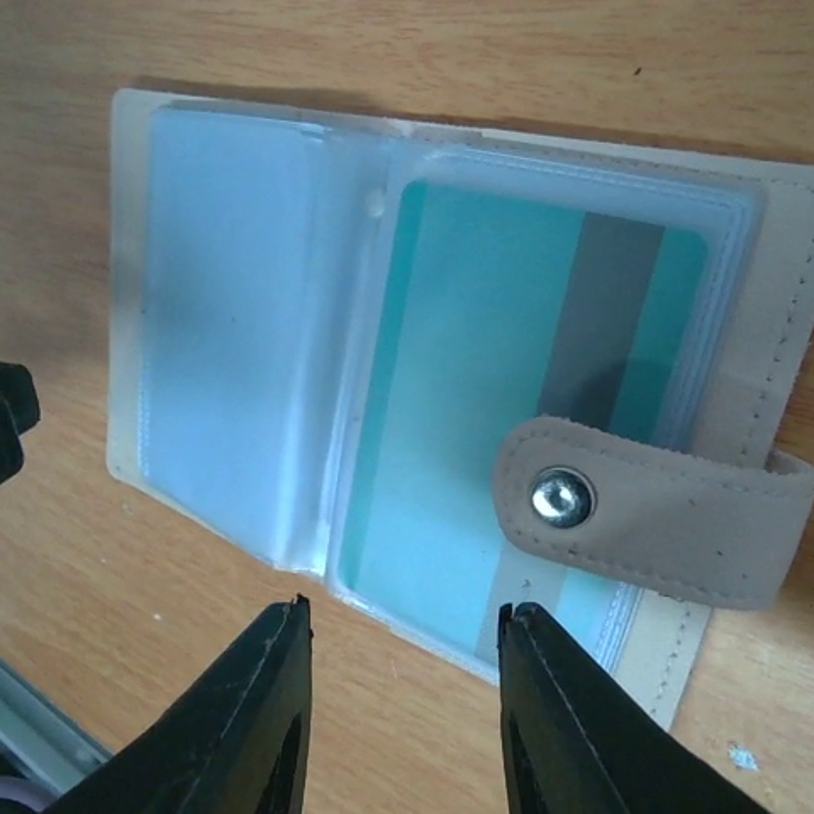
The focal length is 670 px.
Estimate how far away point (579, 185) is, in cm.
10.5
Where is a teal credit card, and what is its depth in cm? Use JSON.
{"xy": [528, 309], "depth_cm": 11.3}
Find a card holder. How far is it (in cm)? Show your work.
Position in the image: (355, 295)
Edges: (427, 646), (485, 132)
Apparent size = √((485 - 427)² + (646 - 132)²) = 517 px
Real size ≈ 10.1 cm
Distance from the camera = focal length · real size / apparent size = 670 · 10.1 / 517 = 13.1 cm
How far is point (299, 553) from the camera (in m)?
0.15
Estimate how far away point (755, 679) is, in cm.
11.1
